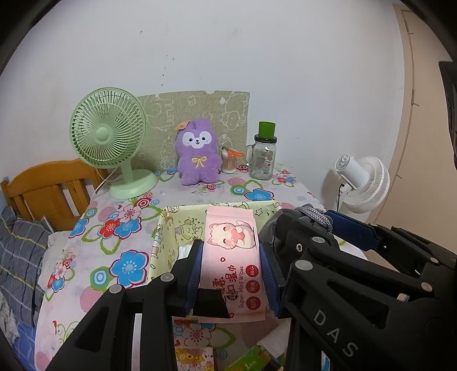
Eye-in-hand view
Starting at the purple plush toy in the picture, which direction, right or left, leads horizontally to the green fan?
Left
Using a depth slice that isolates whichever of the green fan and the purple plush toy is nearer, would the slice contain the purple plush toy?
No
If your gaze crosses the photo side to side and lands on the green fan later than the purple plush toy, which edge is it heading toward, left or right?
Left
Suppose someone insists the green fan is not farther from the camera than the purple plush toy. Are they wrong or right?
Right
